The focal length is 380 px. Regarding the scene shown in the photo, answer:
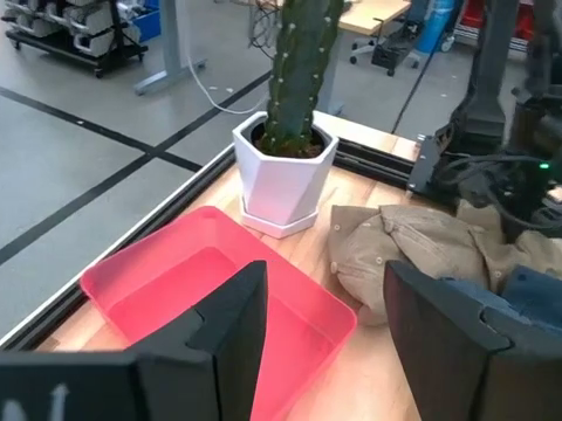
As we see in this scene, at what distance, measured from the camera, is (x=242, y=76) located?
328.9cm

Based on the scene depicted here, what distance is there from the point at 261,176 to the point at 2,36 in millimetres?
4126

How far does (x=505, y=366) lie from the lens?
0.176ft

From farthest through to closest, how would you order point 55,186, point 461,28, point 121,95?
point 461,28, point 121,95, point 55,186

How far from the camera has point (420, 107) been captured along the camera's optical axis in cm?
317.9

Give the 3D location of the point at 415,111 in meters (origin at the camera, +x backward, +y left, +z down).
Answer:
(-3.097, -1.109, -0.817)

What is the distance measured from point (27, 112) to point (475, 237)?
114.87 inches

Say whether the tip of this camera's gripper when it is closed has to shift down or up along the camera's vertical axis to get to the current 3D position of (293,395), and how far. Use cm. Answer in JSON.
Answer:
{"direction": "down", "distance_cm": 16.0}

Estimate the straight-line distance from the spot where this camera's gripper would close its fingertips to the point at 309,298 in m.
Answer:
0.355

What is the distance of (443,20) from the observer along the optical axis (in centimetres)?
386.7

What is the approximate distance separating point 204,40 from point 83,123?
5.938 feet

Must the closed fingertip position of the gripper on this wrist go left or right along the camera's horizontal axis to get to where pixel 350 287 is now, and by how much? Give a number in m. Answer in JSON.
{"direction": "right", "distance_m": 0.069}

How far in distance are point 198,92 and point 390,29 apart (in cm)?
156.0

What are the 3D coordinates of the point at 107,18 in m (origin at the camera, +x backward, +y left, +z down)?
(-2.981, 1.349, -1.496)

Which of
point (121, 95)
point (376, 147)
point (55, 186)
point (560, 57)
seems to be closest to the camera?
point (560, 57)

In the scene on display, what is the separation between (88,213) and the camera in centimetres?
190.4

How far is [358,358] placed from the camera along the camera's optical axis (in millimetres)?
441

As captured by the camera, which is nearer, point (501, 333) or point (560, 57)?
point (501, 333)

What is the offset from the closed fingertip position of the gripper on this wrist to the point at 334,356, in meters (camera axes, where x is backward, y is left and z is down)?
(-0.287, -0.043, 0.134)

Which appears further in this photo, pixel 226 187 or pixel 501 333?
pixel 226 187

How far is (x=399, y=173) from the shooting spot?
2.338 feet

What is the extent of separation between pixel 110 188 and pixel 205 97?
1.226 meters

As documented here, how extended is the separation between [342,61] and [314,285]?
366.6 cm

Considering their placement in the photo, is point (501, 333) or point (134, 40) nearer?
point (501, 333)

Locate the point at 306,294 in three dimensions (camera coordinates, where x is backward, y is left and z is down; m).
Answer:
(-0.452, -0.030, 0.100)

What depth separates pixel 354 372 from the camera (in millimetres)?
428

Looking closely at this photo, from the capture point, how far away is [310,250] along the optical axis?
0.564 m
